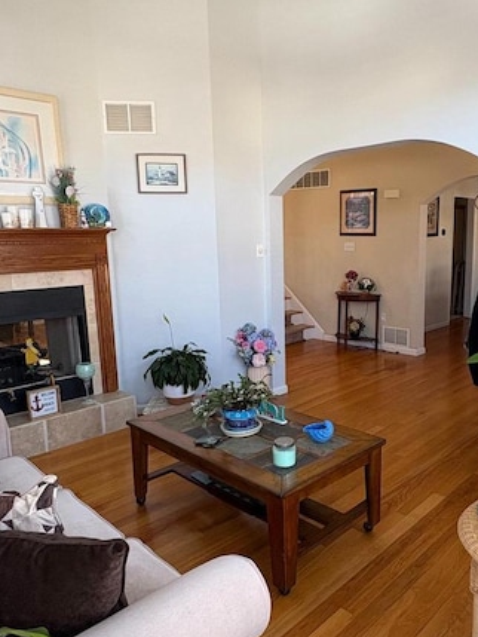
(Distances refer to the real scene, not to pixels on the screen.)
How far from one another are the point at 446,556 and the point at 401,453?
1113 millimetres

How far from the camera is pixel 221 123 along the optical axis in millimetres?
4182

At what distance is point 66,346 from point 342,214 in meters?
3.91

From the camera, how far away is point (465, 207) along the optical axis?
7188 mm

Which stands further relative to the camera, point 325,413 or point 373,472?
point 325,413

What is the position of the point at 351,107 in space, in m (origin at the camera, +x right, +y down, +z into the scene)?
(0.87, -1.60, 3.72)

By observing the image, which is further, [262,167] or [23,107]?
[262,167]

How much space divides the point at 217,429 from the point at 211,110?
2672 mm

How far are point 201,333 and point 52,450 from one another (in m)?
1.42

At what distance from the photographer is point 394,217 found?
595 cm

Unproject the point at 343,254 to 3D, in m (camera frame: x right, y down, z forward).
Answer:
(1.45, -0.86, 6.61)

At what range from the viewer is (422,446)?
3318 millimetres

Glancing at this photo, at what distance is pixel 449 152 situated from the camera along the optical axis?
17.4 ft

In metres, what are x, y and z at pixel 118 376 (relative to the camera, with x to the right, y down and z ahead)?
(-0.95, 0.48, 4.36)

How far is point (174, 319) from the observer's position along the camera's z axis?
4.42 meters

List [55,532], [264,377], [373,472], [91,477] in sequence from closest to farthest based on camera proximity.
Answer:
[55,532], [373,472], [91,477], [264,377]

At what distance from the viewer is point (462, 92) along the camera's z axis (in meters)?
2.99

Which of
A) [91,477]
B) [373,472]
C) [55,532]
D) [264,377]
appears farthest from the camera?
[264,377]

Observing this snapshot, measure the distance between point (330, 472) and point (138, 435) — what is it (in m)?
1.11

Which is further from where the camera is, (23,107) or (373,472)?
(23,107)

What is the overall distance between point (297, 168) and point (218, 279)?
3.82 feet

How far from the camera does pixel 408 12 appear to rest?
10.6ft

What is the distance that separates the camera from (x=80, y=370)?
4094 mm
